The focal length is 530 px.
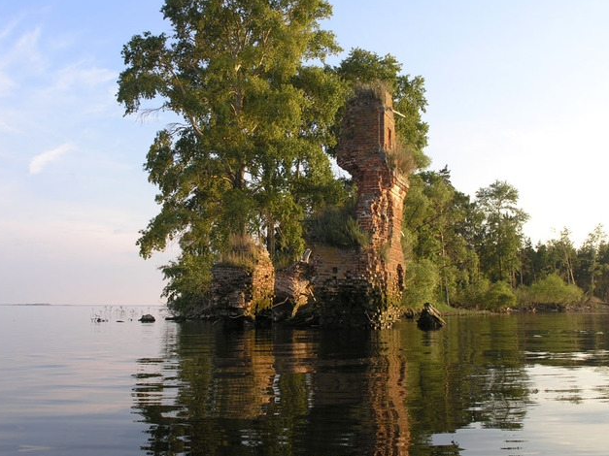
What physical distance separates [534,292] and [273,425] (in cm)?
5564

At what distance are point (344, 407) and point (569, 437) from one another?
1600 millimetres

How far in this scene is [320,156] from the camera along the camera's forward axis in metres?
24.4

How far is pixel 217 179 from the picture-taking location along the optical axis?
26335mm

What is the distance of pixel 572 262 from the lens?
2959 inches

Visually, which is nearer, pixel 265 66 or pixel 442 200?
pixel 265 66

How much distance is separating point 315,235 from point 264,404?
1263cm

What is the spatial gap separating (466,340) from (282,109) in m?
13.6

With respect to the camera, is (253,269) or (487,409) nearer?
(487,409)

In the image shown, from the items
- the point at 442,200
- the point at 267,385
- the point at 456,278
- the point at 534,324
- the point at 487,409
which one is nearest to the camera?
the point at 487,409

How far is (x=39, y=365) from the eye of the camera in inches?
310

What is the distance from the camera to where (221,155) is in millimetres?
23953

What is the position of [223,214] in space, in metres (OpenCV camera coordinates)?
(-3.55, -0.58, 23.23)

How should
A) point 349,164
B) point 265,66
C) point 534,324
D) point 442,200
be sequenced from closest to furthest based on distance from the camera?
point 349,164 → point 534,324 → point 265,66 → point 442,200

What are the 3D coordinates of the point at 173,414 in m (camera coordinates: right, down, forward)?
(-1.00, 1.42, 4.02)

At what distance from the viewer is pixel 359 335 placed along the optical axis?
44.6ft

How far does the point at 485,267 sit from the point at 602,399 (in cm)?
6333

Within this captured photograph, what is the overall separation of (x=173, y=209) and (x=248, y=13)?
33.1ft

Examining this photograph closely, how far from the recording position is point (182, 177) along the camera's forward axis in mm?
23756

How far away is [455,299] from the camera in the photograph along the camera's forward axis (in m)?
50.6

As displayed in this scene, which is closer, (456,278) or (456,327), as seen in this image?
(456,327)

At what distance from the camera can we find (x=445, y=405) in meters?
4.36

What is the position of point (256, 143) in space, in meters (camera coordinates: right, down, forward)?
(-2.25, -4.01, 24.91)
